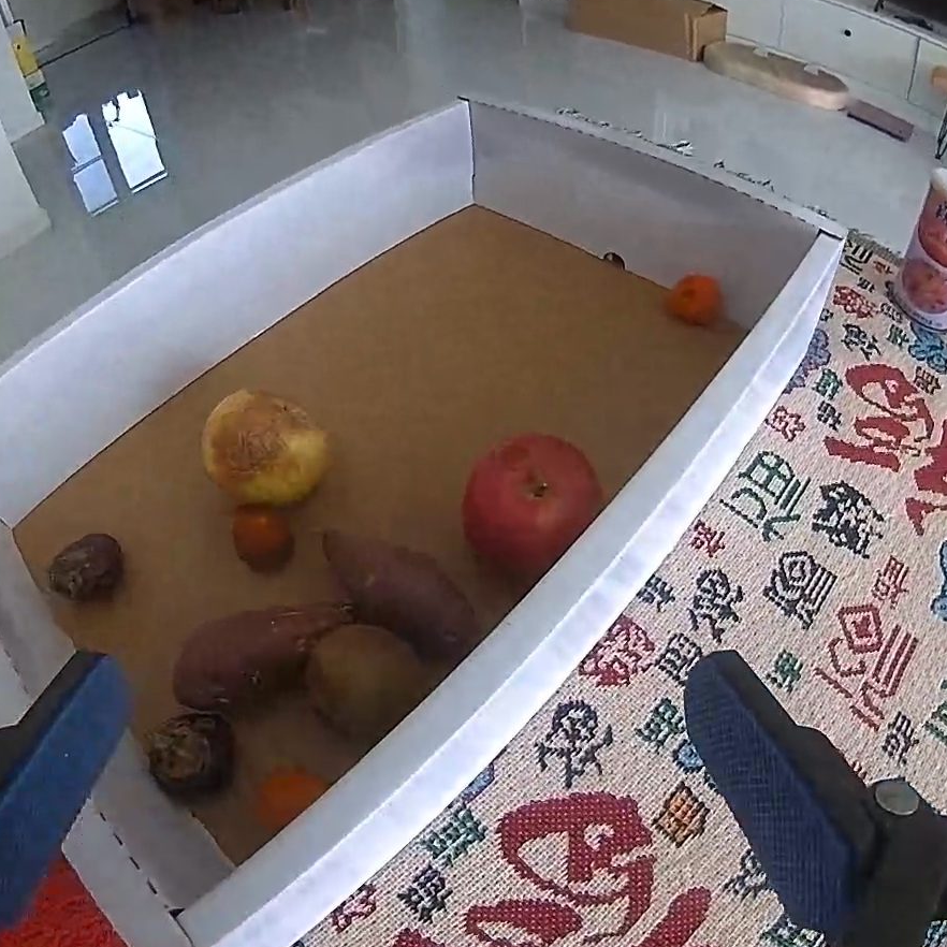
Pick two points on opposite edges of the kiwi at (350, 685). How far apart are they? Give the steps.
Real size: about 4.5 cm
Opposite edges: (319, 715), (399, 640)
Apparent size = sqrt((399 - 319)^2 + (715 - 640)^2) = 110 px
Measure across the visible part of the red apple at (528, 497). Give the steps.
Real size: about 6.7 cm
Opposite edges: (475, 555), (576, 447)
Apparent size = sqrt((576 - 475)^2 + (555 - 447)^2) = 148 px
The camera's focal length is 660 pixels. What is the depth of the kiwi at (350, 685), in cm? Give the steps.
Depth = focal length * real size / apparent size = 660 * 4.5 / 110 = 27.0 cm
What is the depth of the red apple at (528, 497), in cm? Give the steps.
Depth = focal length * real size / apparent size = 660 * 6.7 / 148 = 29.9 cm
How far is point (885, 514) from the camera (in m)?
0.30
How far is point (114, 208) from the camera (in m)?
1.73
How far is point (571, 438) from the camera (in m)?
0.36
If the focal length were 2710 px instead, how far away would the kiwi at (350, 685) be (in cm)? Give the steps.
Depth = focal length * real size / apparent size = 2710 * 4.5 / 110 = 110.9 cm
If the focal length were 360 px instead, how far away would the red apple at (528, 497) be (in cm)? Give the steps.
Depth = focal length * real size / apparent size = 360 * 6.7 / 148 = 16.3 cm
